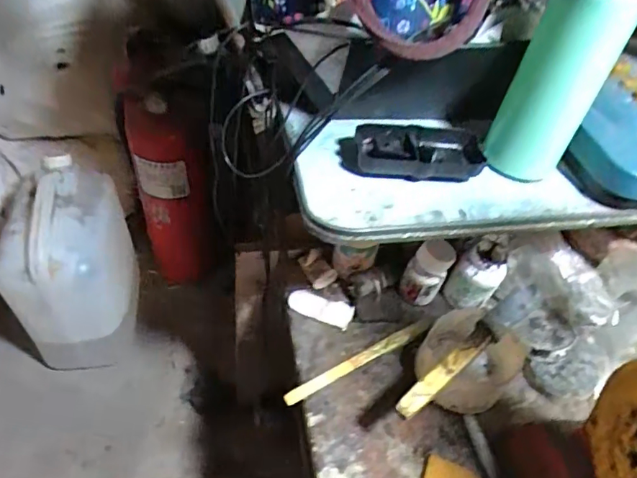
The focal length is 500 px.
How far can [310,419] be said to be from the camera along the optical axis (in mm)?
488

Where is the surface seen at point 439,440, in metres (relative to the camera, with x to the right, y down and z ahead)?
(0.118, 0.197, 0.492)

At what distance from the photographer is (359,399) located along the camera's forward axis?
1.663ft

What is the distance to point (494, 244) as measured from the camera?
0.554 metres

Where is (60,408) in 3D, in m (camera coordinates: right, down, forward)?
(-0.436, 0.287, 0.839)

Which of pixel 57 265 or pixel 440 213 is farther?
pixel 57 265

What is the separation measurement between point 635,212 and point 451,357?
0.680 feet

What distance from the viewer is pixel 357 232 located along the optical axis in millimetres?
398

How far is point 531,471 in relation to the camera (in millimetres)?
437

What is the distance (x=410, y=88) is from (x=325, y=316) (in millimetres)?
257

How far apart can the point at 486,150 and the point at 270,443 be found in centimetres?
57.3

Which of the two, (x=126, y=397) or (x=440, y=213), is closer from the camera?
(x=440, y=213)

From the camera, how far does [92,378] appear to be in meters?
0.885

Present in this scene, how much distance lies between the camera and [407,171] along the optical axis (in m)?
0.431

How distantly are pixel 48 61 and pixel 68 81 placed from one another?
0.048 m

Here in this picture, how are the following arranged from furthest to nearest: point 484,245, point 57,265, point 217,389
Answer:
point 217,389
point 57,265
point 484,245

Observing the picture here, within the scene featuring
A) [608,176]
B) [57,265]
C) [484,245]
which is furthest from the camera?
[57,265]

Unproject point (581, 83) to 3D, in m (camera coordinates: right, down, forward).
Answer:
(0.207, -0.122, 0.400)

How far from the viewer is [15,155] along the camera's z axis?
3.269 ft

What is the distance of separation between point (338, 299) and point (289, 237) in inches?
3.66

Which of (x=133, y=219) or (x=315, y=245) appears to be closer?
(x=315, y=245)

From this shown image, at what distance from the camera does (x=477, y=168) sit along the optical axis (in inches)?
17.13

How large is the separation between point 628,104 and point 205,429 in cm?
76.0
